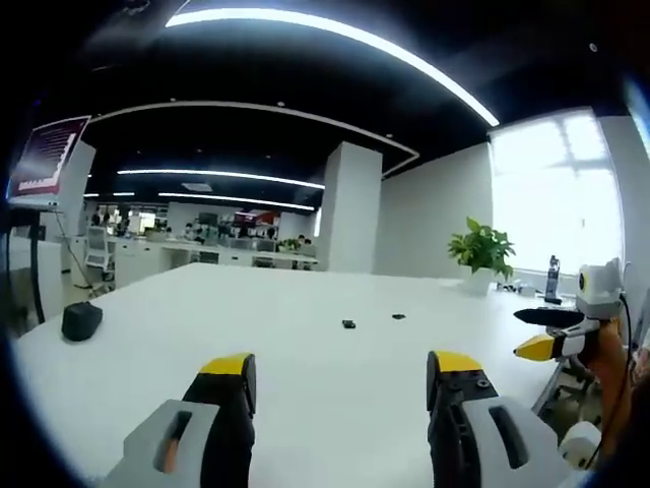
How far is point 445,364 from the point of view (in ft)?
0.29

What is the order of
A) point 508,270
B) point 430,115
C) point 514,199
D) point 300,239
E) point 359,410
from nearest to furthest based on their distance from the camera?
point 359,410, point 508,270, point 514,199, point 430,115, point 300,239

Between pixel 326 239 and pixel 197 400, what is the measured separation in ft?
10.26

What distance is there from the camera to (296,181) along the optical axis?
467.2 centimetres

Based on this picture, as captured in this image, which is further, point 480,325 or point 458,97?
point 458,97

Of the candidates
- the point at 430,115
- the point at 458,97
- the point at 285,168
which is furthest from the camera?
the point at 285,168

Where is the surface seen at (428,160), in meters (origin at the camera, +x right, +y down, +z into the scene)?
(1.430, -1.468, 2.842)

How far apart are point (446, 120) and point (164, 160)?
5458 mm

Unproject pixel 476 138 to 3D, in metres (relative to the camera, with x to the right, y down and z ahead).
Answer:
(1.899, -1.566, 2.090)

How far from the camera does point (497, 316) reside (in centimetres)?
44.8

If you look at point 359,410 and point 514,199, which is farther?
point 514,199

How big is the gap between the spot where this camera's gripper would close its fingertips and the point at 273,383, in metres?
0.10

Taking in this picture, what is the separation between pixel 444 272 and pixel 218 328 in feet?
8.97

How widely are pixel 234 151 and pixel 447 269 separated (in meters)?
4.16

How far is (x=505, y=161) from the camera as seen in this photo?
1.78m

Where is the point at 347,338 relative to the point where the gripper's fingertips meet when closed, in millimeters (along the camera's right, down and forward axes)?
(23, 76, 192)

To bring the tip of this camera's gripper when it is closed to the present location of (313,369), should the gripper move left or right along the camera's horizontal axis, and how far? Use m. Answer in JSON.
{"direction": "left", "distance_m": 0.021}

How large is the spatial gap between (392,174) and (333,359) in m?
3.88

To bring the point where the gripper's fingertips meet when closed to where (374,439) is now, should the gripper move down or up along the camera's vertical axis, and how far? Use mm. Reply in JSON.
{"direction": "down", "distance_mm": 83}

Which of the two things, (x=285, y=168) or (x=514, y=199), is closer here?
(x=514, y=199)

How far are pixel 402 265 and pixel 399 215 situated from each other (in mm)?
844

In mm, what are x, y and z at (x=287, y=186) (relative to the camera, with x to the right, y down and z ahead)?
(-1120, -1665, 4891)

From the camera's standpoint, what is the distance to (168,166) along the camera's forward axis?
360.2 centimetres

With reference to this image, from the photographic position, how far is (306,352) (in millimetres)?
253

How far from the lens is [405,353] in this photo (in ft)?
0.88

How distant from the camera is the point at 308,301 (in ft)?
1.69

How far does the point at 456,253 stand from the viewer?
1.03 meters
